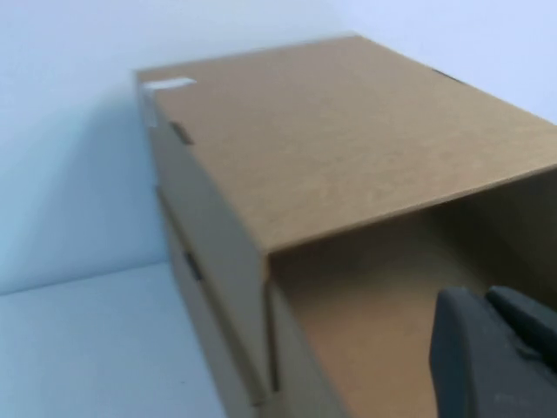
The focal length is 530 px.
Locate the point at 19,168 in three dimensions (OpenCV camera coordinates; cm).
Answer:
(-29.9, -5.2, 61.3)

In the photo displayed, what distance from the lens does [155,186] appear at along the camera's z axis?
2.127 feet

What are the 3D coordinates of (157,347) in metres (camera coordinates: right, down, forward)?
(-0.144, 0.157, 0.624)

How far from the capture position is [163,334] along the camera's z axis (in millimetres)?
641

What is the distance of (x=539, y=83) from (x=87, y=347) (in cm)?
69.8

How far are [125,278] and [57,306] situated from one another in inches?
3.64

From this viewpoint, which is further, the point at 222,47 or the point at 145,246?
the point at 145,246

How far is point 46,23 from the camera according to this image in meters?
0.533

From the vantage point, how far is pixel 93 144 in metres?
0.622

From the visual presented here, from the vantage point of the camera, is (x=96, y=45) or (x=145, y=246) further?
(x=145, y=246)

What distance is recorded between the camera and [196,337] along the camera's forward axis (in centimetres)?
63.3

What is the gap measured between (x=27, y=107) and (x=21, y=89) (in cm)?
2.1

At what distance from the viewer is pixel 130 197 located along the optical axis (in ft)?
2.216

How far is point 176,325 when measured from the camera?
0.654 metres

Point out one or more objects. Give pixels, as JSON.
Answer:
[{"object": "brown outer sleeve", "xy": [348, 131]}]

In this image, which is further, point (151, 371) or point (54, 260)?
point (54, 260)

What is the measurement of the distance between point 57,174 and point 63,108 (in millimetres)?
85

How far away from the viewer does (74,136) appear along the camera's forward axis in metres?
0.609
